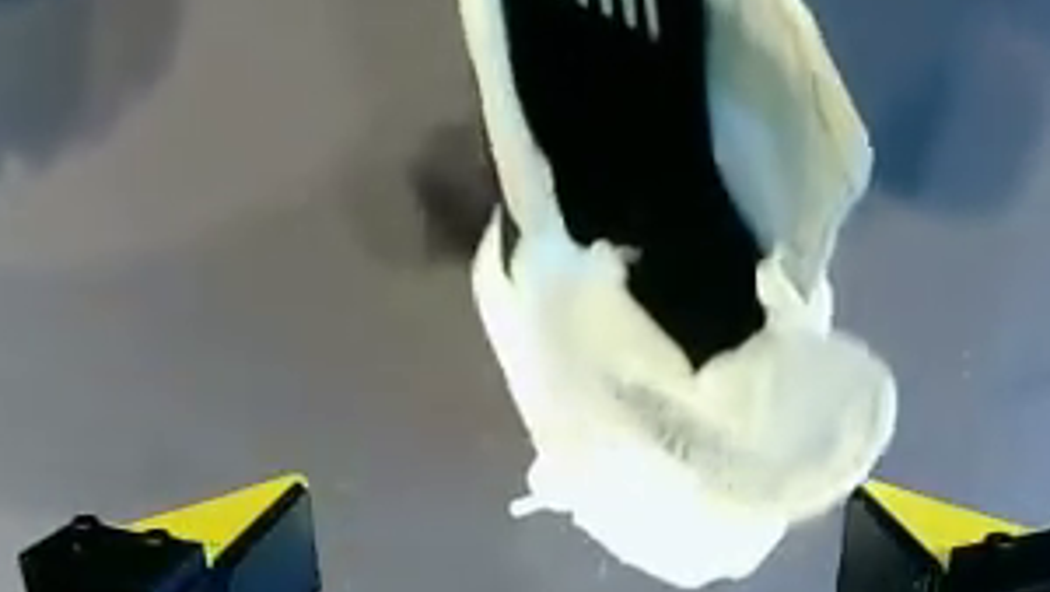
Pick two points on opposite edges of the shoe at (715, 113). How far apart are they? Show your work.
Real size ≈ 7.7 cm
Edge pixels: (486, 137), (848, 100)
Size in the image = √((848 - 486)² + (137 - 100)²) = 364 px
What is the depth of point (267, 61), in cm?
24.0
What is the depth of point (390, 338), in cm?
26.9
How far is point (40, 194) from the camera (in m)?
0.25
